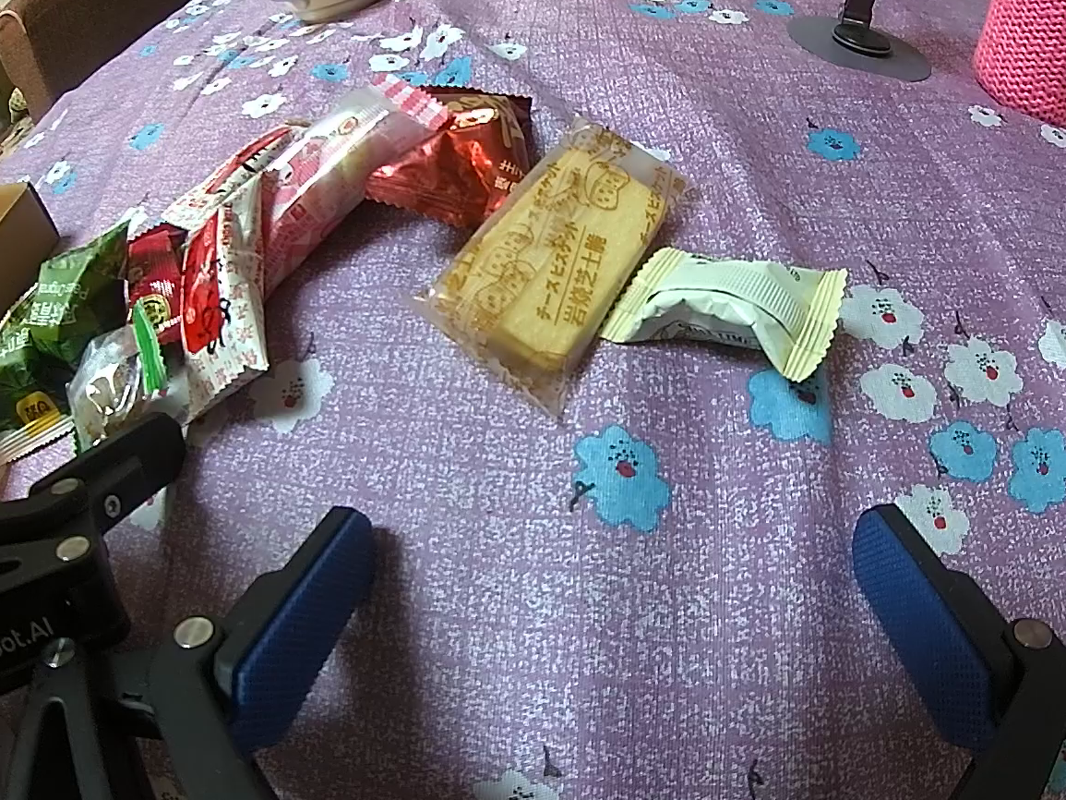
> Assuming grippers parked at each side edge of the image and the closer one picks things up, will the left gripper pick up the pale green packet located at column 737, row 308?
no
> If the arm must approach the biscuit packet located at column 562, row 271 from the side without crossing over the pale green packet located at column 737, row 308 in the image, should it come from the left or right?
left
